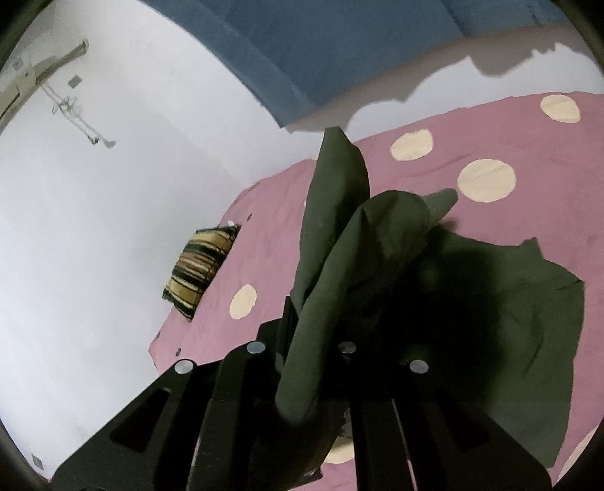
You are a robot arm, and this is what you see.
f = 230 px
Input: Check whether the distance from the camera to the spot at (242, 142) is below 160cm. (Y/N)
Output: Y
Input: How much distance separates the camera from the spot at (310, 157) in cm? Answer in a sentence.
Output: In camera coordinates, the spot at (310, 157) has a depth of 94.4cm.
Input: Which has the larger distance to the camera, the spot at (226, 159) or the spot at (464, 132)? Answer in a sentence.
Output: Between the spot at (226, 159) and the spot at (464, 132), the more distant from the lens is the spot at (226, 159).
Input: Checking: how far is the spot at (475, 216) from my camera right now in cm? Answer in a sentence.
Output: The photo places the spot at (475, 216) at a depth of 26.3cm.
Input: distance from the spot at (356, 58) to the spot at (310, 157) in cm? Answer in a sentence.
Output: Between the spot at (356, 58) and the spot at (310, 157), the distance is 53.4cm.
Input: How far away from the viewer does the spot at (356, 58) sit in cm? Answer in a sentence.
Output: From where the picture was taken, the spot at (356, 58) is about 42.8cm away.
